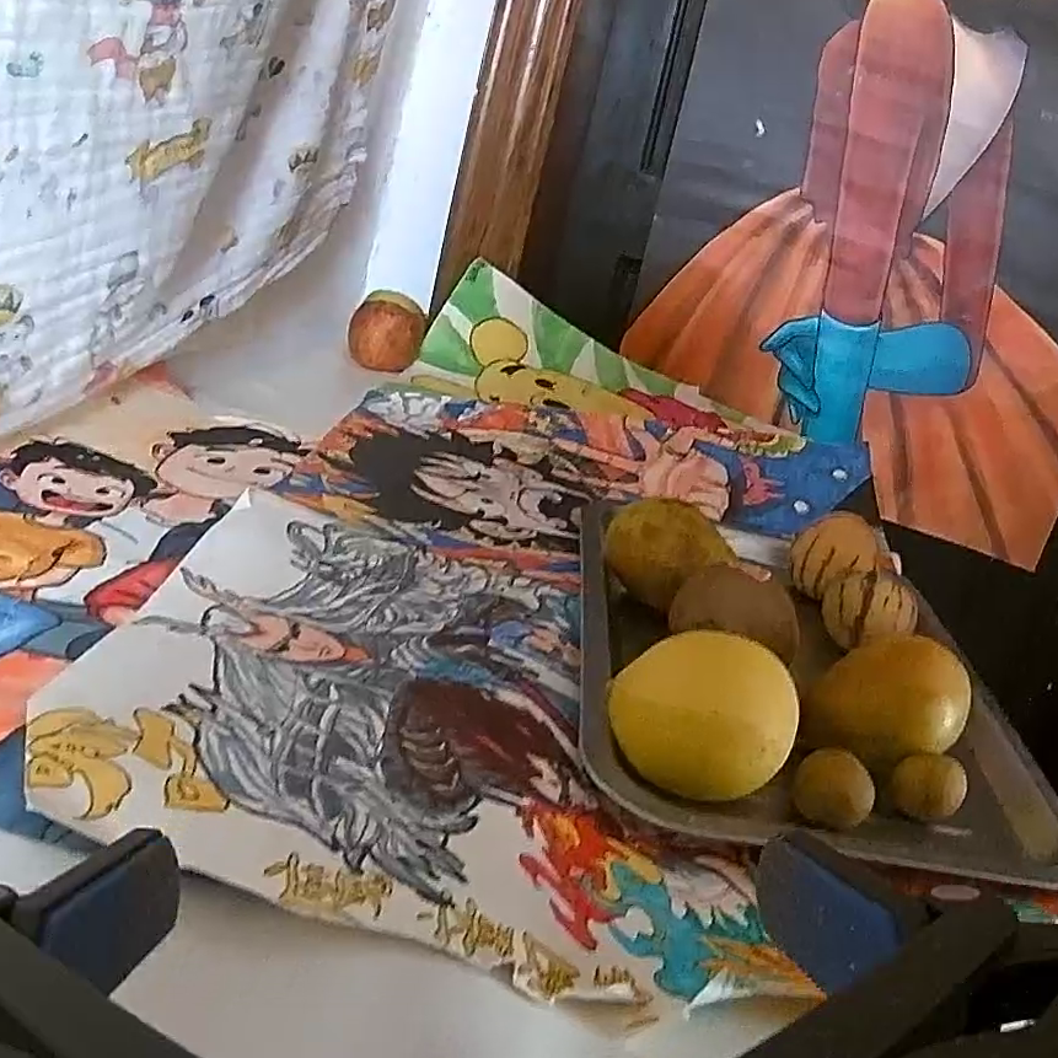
Jaw opening for the large yellow lemon at (703, 715) in cm?
5.9
I want to know how far the orange dress is from the camera. Give it in cm.
97.8
